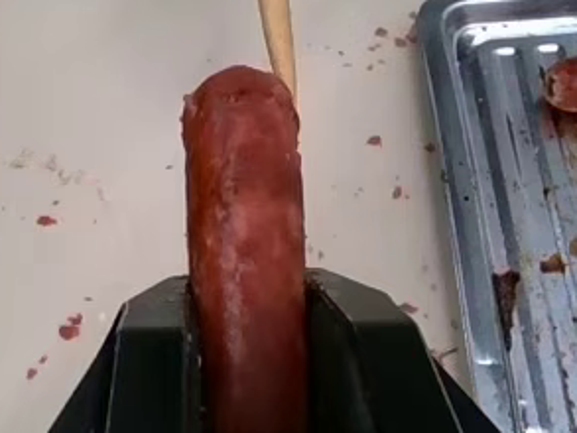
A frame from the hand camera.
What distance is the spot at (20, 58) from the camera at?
25.9 cm
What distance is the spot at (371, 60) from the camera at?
25.2 cm
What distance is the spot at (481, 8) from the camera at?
24.6 cm
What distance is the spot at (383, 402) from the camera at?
6.7 cm
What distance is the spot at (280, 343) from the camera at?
8.3 cm
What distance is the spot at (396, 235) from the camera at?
22.2 cm
